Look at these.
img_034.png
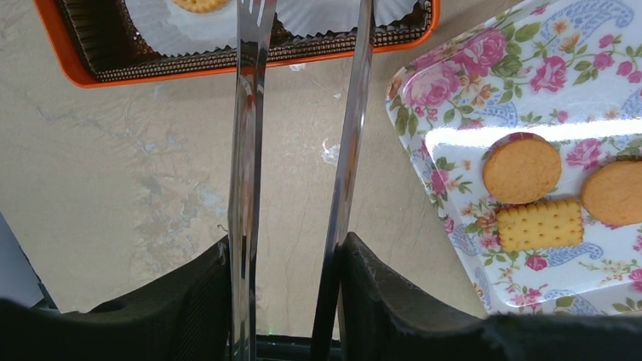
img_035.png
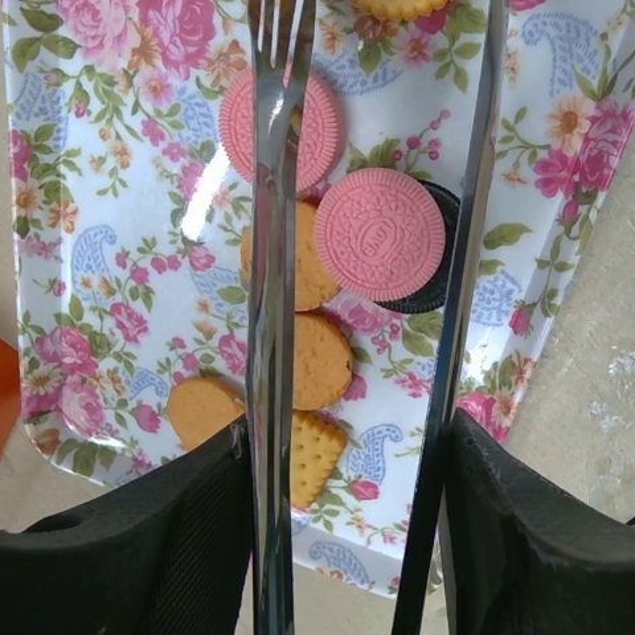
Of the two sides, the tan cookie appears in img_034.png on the right.
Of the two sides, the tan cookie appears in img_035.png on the left.
